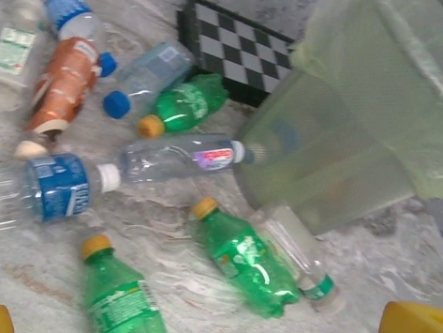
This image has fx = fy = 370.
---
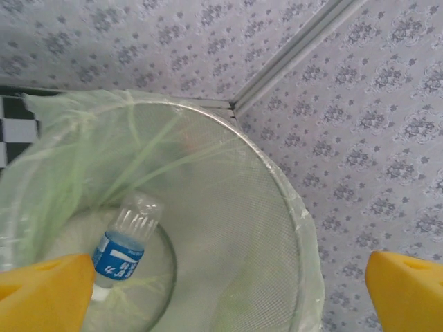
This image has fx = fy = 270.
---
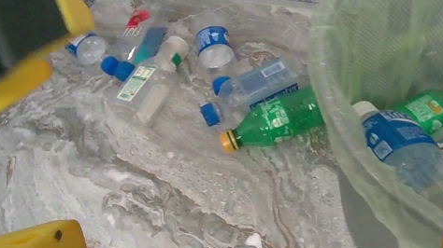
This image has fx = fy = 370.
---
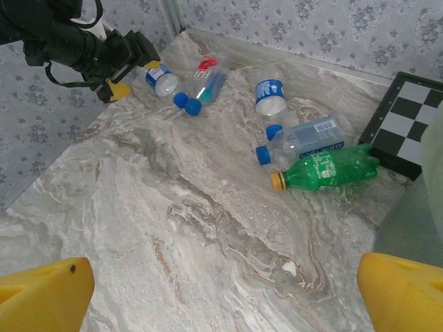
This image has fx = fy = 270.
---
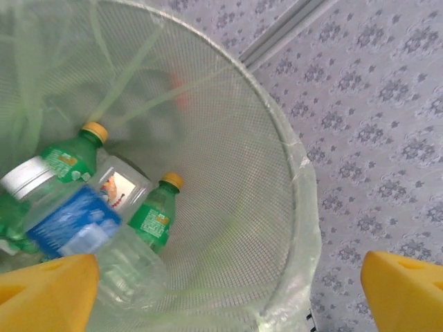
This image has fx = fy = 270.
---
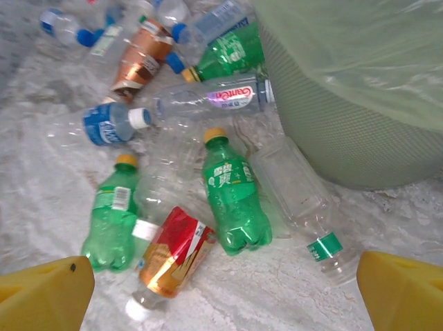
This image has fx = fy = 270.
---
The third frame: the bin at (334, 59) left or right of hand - Right
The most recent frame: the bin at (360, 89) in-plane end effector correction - 0.07 m to the right, 0.05 m up
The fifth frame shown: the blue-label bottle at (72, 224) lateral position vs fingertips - 0.13 m to the left
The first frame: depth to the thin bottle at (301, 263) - 0.45 m
